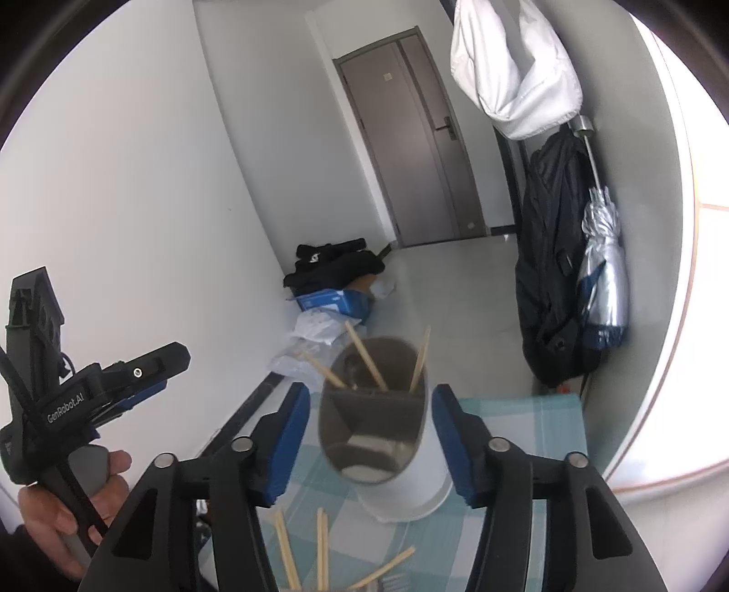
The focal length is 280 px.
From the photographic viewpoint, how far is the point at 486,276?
1.612 m

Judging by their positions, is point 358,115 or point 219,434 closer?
point 219,434

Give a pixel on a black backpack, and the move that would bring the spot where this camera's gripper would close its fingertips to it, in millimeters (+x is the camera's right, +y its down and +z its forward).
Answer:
(551,292), offset (281, -75, 249)

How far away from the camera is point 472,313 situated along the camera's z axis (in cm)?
131.9

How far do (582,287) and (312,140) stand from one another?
1.945 meters

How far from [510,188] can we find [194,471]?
3.205 feet

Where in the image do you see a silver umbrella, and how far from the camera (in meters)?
[601,273], 0.278 meters

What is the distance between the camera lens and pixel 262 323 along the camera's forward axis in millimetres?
1264

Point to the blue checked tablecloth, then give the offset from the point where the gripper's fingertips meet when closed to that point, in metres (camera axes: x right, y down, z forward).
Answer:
(524, 424), offset (0.193, 0.101, 0.174)

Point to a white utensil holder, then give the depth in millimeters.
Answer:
[378,437], 260 millimeters

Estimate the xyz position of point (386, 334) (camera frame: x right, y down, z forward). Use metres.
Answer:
(0.070, 0.089, 1.410)

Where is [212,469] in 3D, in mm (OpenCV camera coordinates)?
(-49, 47, 66)

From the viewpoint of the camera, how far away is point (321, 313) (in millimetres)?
1381

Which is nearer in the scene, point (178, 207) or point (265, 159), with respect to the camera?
point (178, 207)

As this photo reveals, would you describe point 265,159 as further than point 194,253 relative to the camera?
Yes

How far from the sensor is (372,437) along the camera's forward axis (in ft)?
0.855

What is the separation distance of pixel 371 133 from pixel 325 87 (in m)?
0.603

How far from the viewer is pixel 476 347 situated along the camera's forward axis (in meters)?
1.101

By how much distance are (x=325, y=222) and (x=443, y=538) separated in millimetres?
1830

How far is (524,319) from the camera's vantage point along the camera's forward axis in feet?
1.486

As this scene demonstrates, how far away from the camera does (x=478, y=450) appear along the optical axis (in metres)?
0.080
